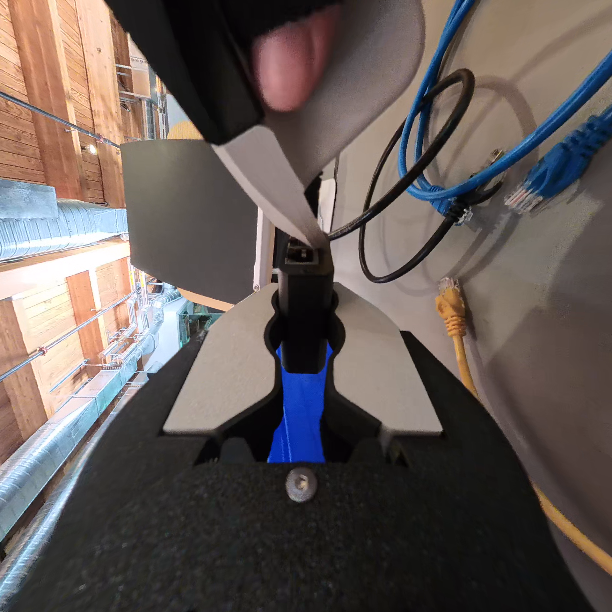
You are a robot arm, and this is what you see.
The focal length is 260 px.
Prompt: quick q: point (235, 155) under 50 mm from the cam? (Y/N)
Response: N

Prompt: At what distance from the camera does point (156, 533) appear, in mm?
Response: Somewhere near 43 mm.

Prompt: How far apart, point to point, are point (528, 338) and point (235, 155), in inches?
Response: Close to 6.0 in.

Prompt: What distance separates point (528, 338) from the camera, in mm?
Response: The camera is 126 mm from point (528, 338).

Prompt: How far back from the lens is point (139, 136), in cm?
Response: Roughly 482.1 cm from the viewpoint.

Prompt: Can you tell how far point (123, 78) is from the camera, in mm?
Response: 4306 mm.

